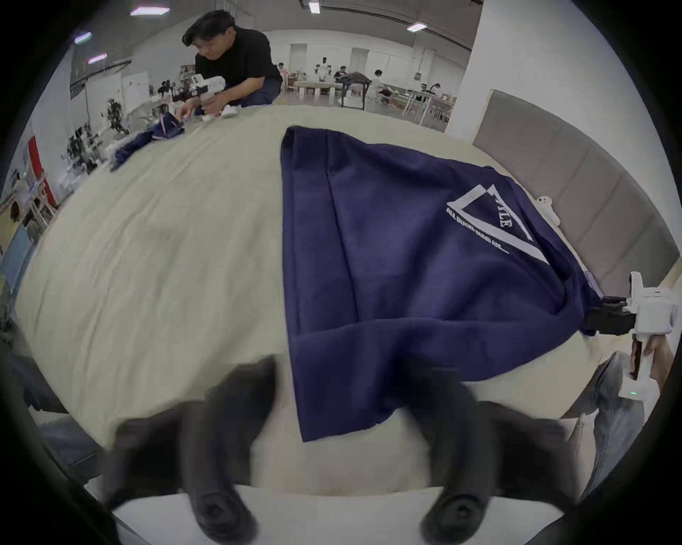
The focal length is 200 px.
Out of the surface at 223,140 and the surface at 177,297, which one is the farther away? -> The surface at 223,140 lies farther out.
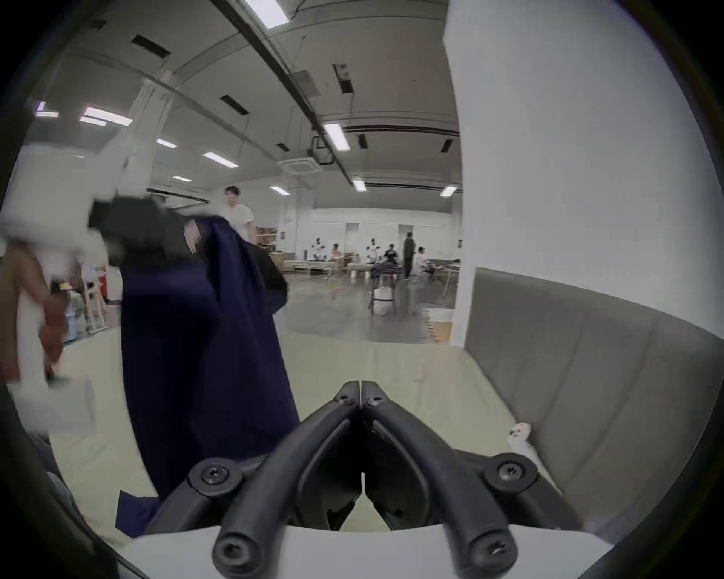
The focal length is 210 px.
Out of the surface at 406,383 and the surface at 478,195, which one is the farther away? -> The surface at 478,195 lies farther out.
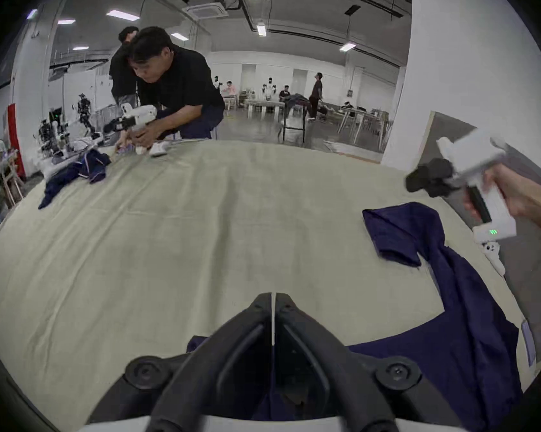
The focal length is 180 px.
Out of the surface at 265,144 and the surface at 120,212, which one is the farther away? -> The surface at 265,144 lies farther out.
